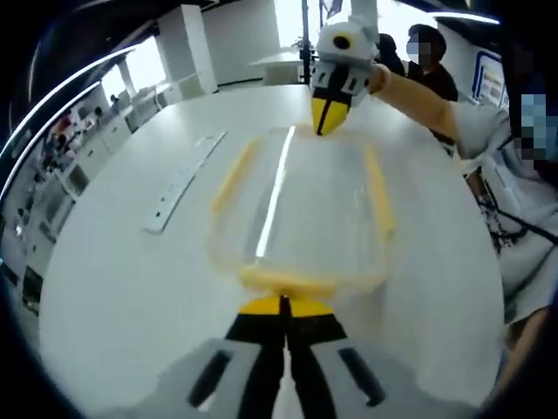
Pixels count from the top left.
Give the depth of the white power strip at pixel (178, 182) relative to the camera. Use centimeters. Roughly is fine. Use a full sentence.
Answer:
By my estimate, the white power strip at pixel (178, 182) is 30 cm from the camera.
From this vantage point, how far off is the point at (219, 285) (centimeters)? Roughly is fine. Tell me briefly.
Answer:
The point at (219, 285) is at a depth of 18 cm.
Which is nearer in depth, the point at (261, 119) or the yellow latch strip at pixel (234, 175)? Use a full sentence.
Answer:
In the depth comparison of the point at (261, 119) and the yellow latch strip at pixel (234, 175), the closer one is the yellow latch strip at pixel (234, 175).
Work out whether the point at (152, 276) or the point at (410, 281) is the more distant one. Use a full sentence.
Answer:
From the camera's viewpoint, the farther of the point at (152, 276) and the point at (410, 281) is the point at (152, 276).
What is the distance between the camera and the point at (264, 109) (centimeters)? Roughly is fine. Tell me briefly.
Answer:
The depth at the point at (264, 109) is 48 cm.
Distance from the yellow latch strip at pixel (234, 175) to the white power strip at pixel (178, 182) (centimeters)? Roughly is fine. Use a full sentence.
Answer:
The 3D distance between the white power strip at pixel (178, 182) and the yellow latch strip at pixel (234, 175) comes to 12 cm.
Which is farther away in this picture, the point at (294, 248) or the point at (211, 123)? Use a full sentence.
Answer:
Comparing the point at (294, 248) with the point at (211, 123), the object at greater depth is the point at (211, 123).
